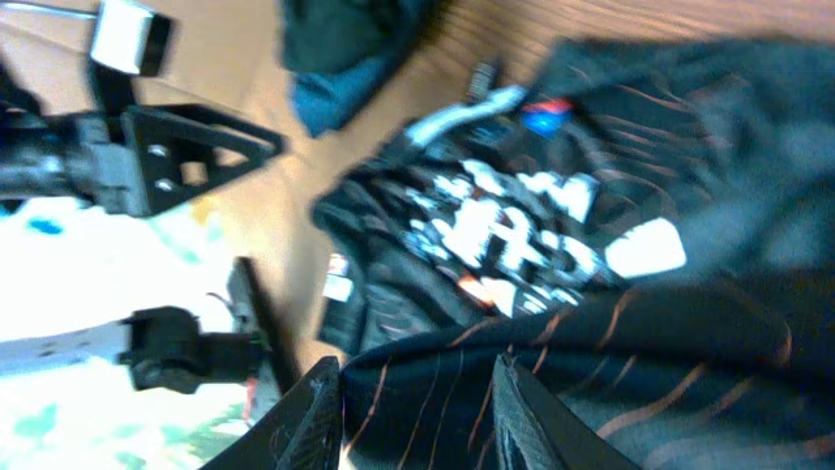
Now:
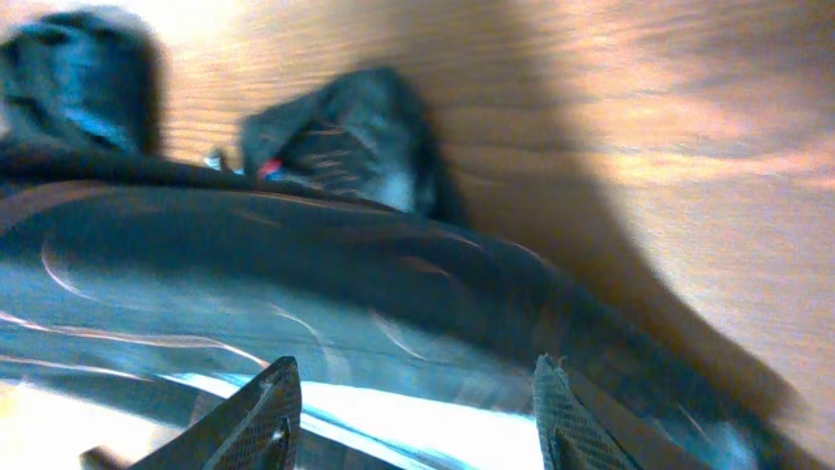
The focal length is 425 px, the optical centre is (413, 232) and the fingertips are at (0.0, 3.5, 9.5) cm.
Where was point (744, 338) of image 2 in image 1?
out of view
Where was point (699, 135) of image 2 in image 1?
out of view
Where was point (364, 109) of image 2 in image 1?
[746, 93]
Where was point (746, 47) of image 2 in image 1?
out of view
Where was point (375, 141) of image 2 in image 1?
[733, 144]
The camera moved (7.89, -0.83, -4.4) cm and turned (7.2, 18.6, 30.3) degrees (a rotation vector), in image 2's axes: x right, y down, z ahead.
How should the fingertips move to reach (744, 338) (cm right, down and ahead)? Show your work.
In image 1: out of view, so can't triangulate
Estimated depth ≈ 20.1 cm
Right of the camera = (x - centre x) · depth / focal length = (744 - 413) · 20.1 / 425 = 15.7 cm
Down from the camera = (y - centre y) · depth / focal length = (338 - 232) · 20.1 / 425 = 5.0 cm
From the fingertips = (right, down, depth) - fingertips = (15.7, 5.0, 20.1) - (0.0, 3.5, 9.5) = (15.7, 1.5, 10.6) cm
Between the fingers? no
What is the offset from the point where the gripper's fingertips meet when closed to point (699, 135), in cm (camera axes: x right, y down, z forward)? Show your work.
In image 1: out of view, so can't triangulate
Estimated depth ≈ 20.7 cm
Right of the camera ≈ 14.1 cm
Down from the camera ≈ -4.8 cm
From the fingertips = (right, down, depth) - fingertips = (14.1, -4.8, 20.7) - (0.0, 3.5, 9.5) = (14.1, -8.3, 11.2) cm
Between the fingers? no
